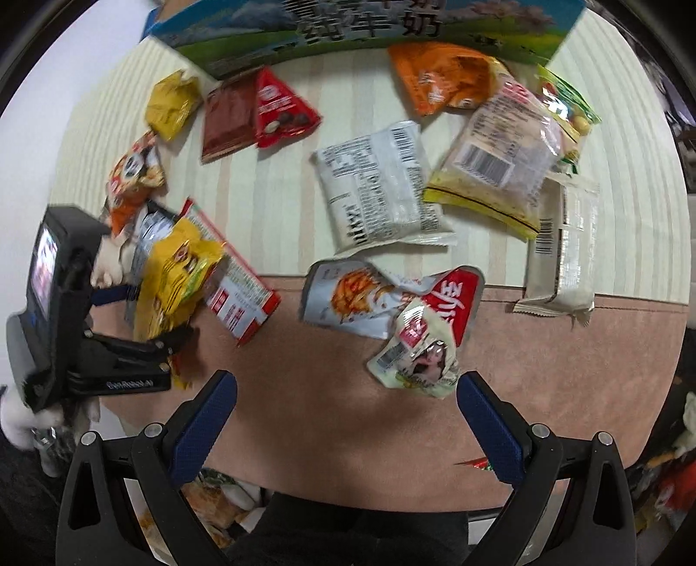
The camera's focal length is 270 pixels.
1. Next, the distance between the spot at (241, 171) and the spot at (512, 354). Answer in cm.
About 22.2 cm
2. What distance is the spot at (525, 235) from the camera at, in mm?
About 137 mm
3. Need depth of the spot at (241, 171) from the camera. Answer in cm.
About 16.6 cm
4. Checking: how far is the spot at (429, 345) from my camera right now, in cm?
About 15.0 cm
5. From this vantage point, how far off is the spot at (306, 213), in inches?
About 6.4 in
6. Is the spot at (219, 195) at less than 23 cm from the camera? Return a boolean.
True
